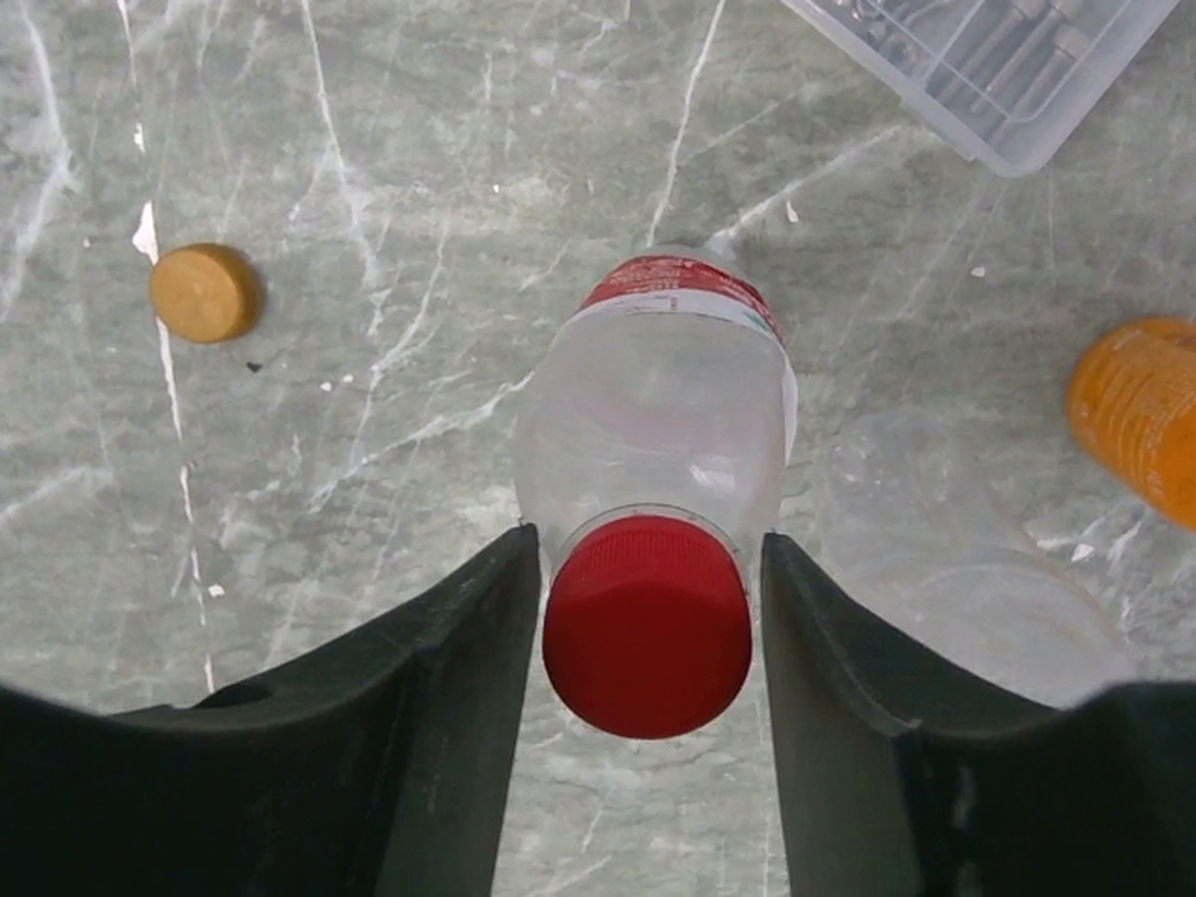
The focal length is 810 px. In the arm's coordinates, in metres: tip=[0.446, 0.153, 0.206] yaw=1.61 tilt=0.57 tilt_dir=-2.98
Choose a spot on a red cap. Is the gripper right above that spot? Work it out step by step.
Red cap: at (649, 615)
Spot straight below the gripper: (646, 546)
Gap right in the picture ~ 0.004 m
Gap up in the picture ~ 0.001 m
Picture right, in the arm's axes = (cos(yaw), sin(yaw)) = (cos(1.61), sin(1.61)) = (-0.039, 0.999)
Picture up, in the arm's axes = (-sin(yaw), cos(yaw)) = (-0.999, -0.039)
Move = gap right * picture right + gap up * picture up = 0.004 * (-0.039, 0.999) + 0.001 * (-0.999, -0.039) = (-0.001, 0.004) m
Target = tip + move = (0.446, 0.153) + (-0.001, 0.004) = (0.445, 0.157) m
Distance to move = sqrt((-0.001)**2 + 0.004**2) = 0.004 m
Lined up (within 0.02 m)? 0.004 < 0.02, so yes
